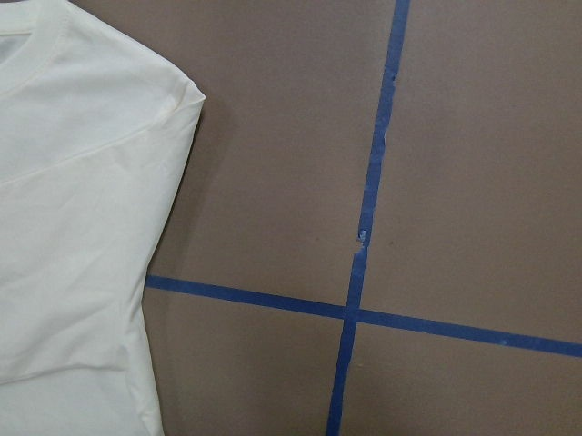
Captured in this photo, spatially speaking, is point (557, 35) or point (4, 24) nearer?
point (557, 35)

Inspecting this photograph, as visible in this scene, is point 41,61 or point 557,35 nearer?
point 557,35

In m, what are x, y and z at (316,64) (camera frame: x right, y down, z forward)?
(0.018, -0.112, 0.309)

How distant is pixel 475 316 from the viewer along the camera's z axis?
306 millimetres

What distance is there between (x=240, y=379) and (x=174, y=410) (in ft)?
0.192

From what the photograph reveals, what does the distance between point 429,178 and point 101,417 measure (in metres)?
0.310

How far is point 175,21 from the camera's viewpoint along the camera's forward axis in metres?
0.317

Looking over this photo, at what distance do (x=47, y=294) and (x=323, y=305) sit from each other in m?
0.212

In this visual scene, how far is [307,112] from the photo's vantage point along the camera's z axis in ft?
1.018

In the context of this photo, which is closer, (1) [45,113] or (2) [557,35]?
(2) [557,35]

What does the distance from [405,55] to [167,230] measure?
218 millimetres

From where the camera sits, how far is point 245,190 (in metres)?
0.316

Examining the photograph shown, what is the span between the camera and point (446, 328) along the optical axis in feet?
1.011

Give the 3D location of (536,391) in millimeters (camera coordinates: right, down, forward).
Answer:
(178, 128, 305)

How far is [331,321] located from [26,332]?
23.6 cm

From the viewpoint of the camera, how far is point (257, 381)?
320mm

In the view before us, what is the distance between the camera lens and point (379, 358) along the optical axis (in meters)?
0.313

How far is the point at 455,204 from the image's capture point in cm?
30.5

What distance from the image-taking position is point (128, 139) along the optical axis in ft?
1.048

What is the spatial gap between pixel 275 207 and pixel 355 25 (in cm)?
14.5

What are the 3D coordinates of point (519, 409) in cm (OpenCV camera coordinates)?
(16.6, 14.1, 30.6)
